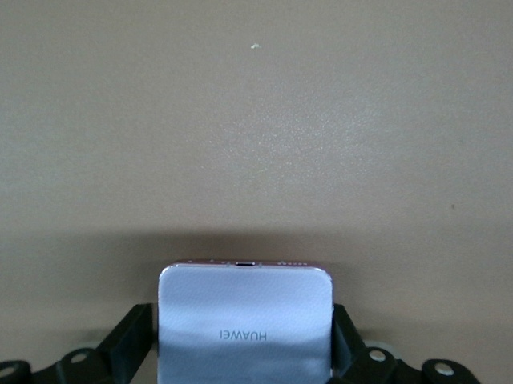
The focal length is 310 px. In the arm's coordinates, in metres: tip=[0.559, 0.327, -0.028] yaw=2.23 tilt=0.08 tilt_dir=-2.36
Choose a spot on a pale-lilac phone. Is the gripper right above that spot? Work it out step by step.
Pale-lilac phone: pixel (245, 300)
Going straight down, the gripper lands at: (239, 312)
Error right in the image ≈ 0.006 m
Error up in the image ≈ 0.021 m
Image right, in the arm's axes = (cos(yaw), sin(yaw)) = (cos(2.23), sin(2.23)) = (-0.612, 0.790)
Image up, in the arm's axes = (-sin(yaw), cos(yaw)) = (-0.790, -0.612)
Move = error right × image right + error up × image up = 0.006 × (-0.612, 0.790) + 0.021 × (-0.790, -0.612) = (-0.020, -0.008) m
New position = tip + move = (0.559, 0.327) + (-0.020, -0.008) = (0.539, 0.319) m
Distance to move = √((-0.020)² + (-0.008)²) = 0.022 m
Lined up (within 0.02 m)? 0.022 ≥ 0.02, so no
